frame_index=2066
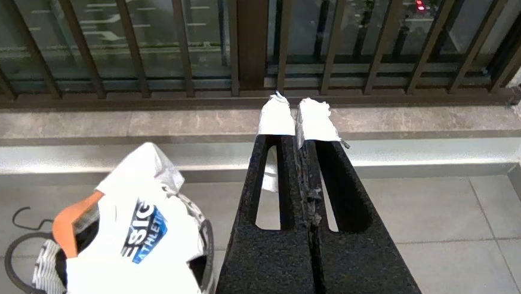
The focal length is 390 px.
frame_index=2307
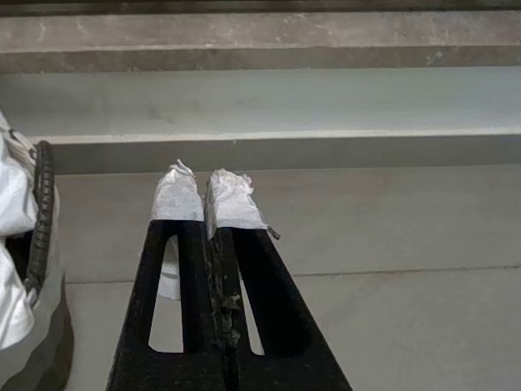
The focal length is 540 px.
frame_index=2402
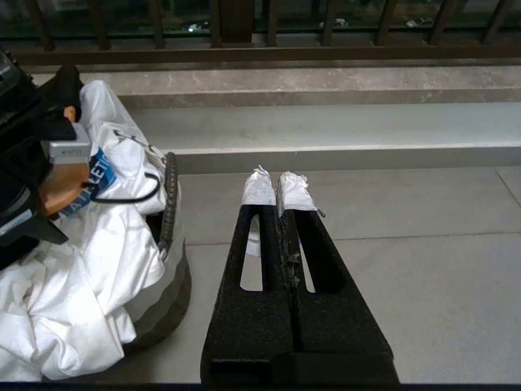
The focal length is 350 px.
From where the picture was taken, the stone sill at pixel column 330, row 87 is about 804 millimeters away.
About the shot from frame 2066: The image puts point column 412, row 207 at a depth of 1254 millimeters.
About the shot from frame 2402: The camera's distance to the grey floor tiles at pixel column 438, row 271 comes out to 810 millimeters.
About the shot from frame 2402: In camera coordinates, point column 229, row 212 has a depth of 900 millimeters.
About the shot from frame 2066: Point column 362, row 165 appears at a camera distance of 1271 millimeters.
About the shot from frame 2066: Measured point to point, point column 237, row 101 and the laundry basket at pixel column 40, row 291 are 650 millimeters apart.
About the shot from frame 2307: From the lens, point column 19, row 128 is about 871 millimeters away.
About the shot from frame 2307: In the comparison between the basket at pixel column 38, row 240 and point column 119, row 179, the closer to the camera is the basket at pixel column 38, row 240.
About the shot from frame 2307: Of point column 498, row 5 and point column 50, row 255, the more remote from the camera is point column 498, row 5.
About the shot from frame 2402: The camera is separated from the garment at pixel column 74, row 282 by 392 millimeters.
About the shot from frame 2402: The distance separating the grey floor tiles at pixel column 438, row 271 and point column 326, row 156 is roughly 389 millimeters.
